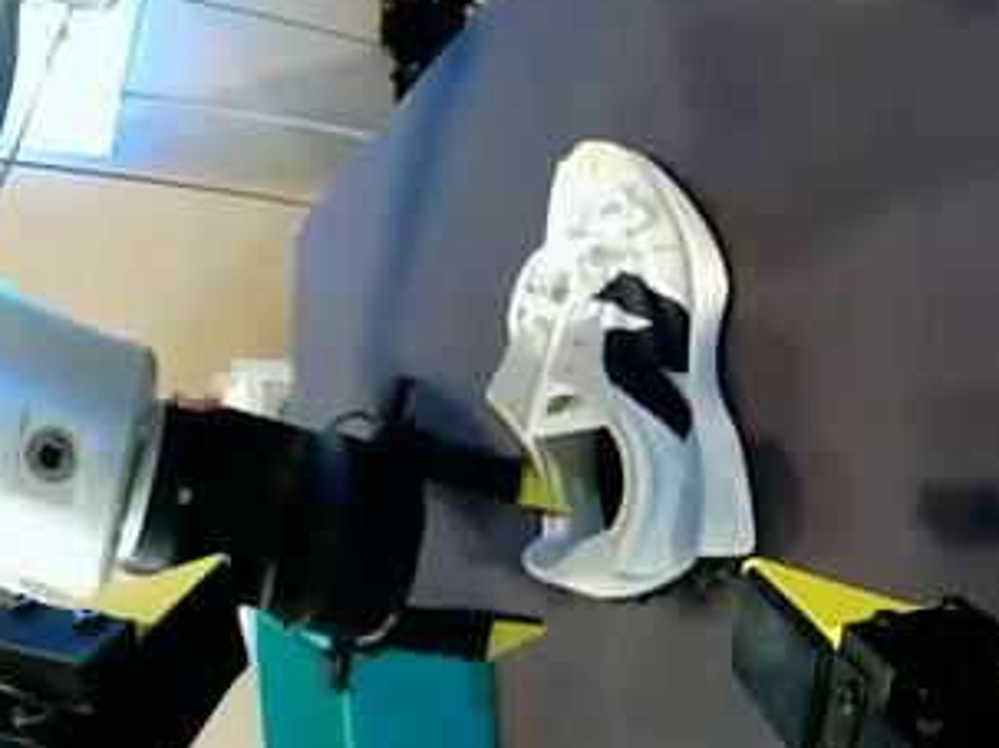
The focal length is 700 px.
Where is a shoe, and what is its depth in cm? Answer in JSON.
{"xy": [608, 377], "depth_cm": 35.8}
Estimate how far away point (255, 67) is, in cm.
254.0
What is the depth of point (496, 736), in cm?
54.8
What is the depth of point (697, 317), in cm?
39.0
